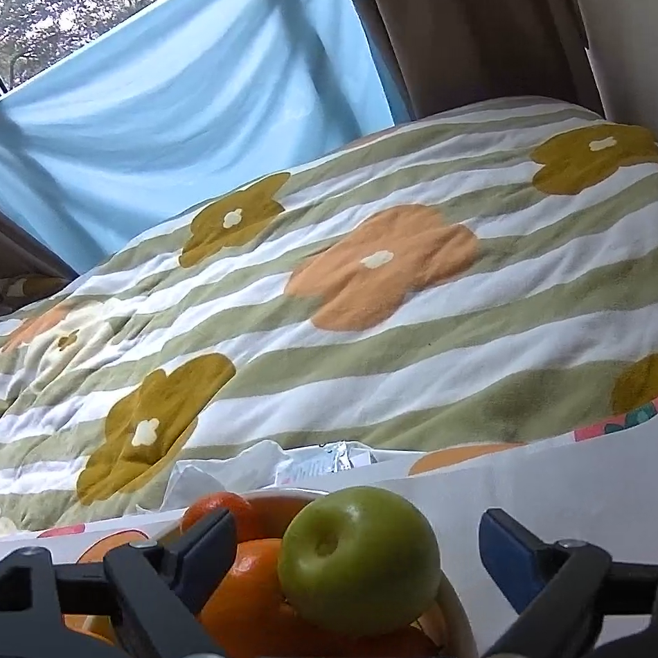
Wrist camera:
I'm about to grab the green apple @ (360, 552). How wide is it?
1) 47mm
2) 99mm
3) 22mm
4) 11mm

1) 47mm

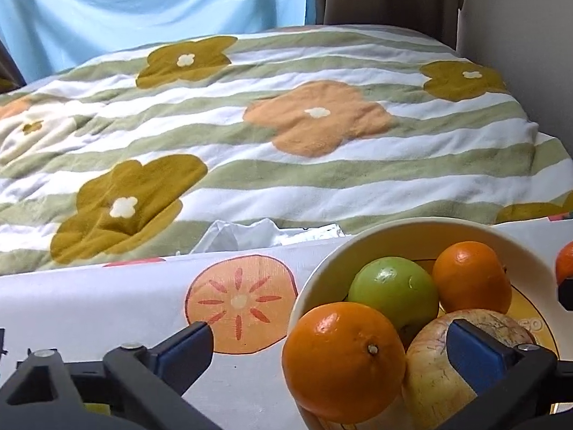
I'm about to grab the large orange @ (343, 354). How wide is it?
1) 38mm
2) 91mm
3) 140mm
4) 59mm

4) 59mm

